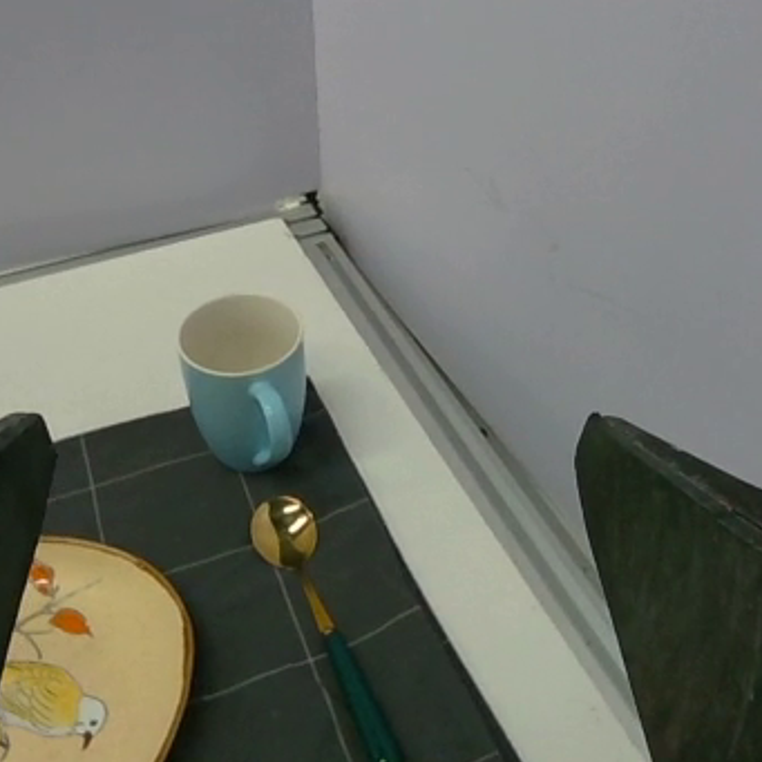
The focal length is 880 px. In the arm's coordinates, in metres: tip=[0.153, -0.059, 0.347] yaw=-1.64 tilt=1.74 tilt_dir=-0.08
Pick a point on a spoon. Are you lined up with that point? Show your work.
Spoon: at (334, 646)
Spot straight below the gripper: below the picture
Offset right in the picture ≈ -0.006 m
Offset up in the picture ≈ 0.156 m
Picture right, in the arm's axes = (cos(yaw), sin(yaw)) = (cos(-1.64), sin(-1.64)) = (-0.069, -0.998)
Picture up, in the arm's axes = (-sin(yaw), cos(yaw)) = (0.998, -0.069)
Move = offset right × picture right + offset up × picture up = -0.006 × (-0.069, -0.998) + 0.156 × (0.998, -0.069) = (0.156, -0.005) m
Target = tip + move = (0.153, -0.059) + (0.156, -0.005) = (0.309, -0.064) m
Length of the move = √(0.156² + (-0.005)²) = 0.156 m
Lined up (within 0.02 m)? 0.156 ≥ 0.02, so no
